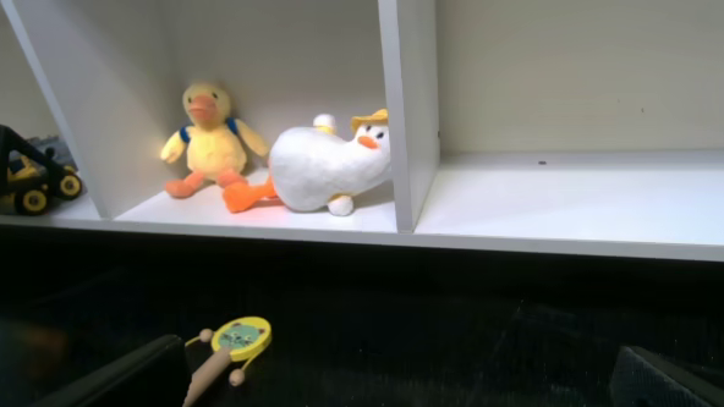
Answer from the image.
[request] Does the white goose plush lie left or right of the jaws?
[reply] left
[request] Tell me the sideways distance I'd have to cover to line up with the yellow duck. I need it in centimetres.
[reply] 18.9 cm to the left
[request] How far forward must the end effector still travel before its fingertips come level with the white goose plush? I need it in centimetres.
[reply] 25.0 cm
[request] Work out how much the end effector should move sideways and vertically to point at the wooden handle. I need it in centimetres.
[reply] 12.9 cm to the left, then 17.1 cm down
